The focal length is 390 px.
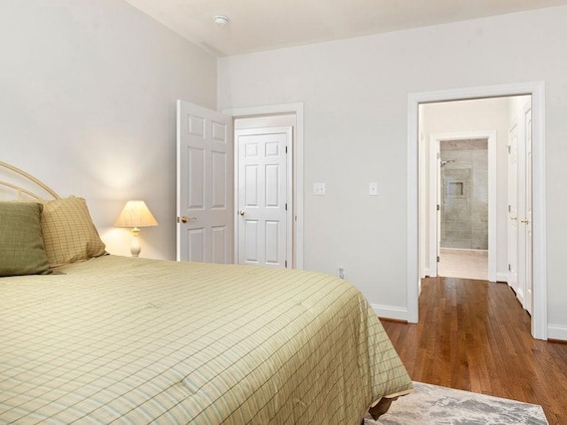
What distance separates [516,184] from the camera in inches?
169

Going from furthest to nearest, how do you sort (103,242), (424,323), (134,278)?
(424,323) > (103,242) > (134,278)

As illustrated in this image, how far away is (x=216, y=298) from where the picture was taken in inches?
52.1

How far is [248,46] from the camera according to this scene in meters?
3.87

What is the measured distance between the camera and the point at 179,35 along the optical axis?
3.62 meters

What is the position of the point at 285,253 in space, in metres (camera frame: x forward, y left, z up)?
(5.26, -0.03, -0.55)

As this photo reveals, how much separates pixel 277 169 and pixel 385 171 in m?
2.07

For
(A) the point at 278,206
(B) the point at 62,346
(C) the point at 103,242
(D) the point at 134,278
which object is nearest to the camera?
(B) the point at 62,346

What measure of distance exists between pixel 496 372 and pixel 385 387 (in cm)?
118

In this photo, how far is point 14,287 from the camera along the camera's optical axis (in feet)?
4.96

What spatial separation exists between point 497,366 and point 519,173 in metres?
2.43

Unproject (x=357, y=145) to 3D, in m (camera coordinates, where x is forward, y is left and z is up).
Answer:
(3.63, -0.69, 0.63)

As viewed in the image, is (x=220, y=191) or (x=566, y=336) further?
(x=220, y=191)

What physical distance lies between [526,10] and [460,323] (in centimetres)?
264

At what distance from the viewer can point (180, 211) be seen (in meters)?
3.39

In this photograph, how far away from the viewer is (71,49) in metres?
2.66

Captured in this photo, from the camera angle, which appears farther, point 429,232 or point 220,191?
point 429,232

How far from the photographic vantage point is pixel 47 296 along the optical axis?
136 centimetres

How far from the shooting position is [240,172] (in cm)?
554

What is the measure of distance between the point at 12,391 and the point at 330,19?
3.35 meters

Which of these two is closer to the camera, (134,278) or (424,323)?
(134,278)

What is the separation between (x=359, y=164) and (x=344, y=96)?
26.5 inches

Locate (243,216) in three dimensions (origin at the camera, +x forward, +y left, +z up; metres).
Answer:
(5.53, 0.56, -0.06)
